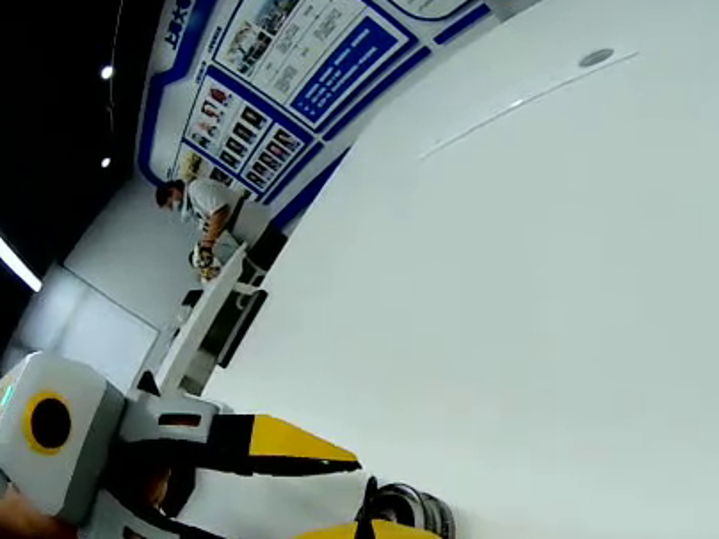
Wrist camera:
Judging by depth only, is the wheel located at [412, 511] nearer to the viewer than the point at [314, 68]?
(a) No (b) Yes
b
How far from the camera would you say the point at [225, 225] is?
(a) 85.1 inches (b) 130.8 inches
a
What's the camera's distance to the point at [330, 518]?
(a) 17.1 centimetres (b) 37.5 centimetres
a
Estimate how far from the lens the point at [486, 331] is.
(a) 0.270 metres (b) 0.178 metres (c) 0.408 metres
b
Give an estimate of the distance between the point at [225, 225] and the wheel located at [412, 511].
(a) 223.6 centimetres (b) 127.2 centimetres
a
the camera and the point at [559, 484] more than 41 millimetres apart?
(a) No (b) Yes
b
